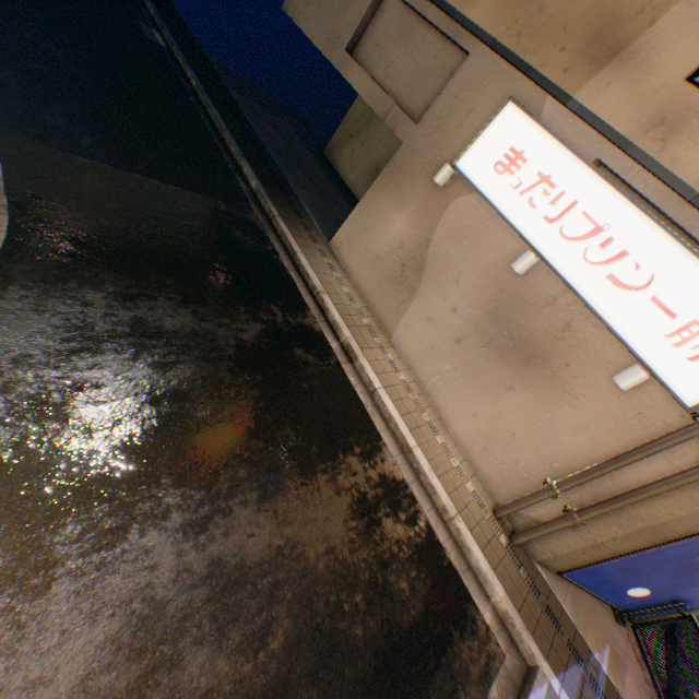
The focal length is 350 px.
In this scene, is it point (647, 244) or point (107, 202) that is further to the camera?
point (107, 202)

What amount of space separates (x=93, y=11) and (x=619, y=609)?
21.7 metres

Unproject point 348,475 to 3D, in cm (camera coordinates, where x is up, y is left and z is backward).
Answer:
(-206, 1, -570)

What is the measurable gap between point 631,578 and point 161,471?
28.4 ft

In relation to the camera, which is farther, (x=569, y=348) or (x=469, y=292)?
(x=469, y=292)

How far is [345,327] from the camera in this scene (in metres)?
8.09

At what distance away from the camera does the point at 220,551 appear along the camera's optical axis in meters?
3.89

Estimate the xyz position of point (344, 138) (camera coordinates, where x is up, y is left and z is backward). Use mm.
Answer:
(9505, 221, -15719)

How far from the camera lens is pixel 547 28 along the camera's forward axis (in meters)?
6.57

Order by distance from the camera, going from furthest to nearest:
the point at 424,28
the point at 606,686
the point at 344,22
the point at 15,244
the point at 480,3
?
1. the point at 344,22
2. the point at 424,28
3. the point at 480,3
4. the point at 606,686
5. the point at 15,244

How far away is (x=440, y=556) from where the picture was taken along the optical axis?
5840mm

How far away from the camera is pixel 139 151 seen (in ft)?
25.3

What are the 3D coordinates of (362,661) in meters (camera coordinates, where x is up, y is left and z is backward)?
(-3.65, -0.15, -4.09)

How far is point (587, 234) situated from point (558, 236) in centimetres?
43

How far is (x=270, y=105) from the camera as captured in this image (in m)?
16.1

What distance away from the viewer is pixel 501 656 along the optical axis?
5348 mm

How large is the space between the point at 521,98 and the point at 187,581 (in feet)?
31.1

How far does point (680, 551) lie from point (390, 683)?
18.3 ft

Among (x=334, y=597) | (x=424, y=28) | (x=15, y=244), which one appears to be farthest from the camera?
(x=424, y=28)

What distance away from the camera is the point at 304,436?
5.63m

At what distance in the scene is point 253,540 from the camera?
13.7ft

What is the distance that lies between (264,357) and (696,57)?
8.22 meters
